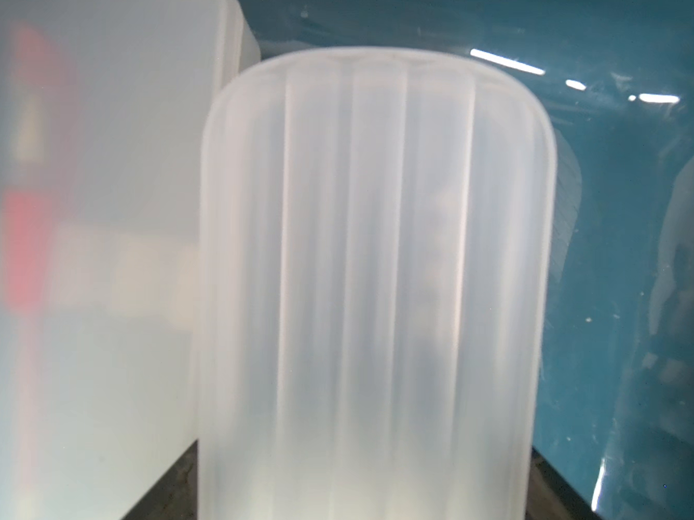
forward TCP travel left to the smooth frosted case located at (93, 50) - 3.5 centimeters
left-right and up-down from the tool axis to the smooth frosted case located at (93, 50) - 6.6 centimeters to the left; 9.2 centimeters up
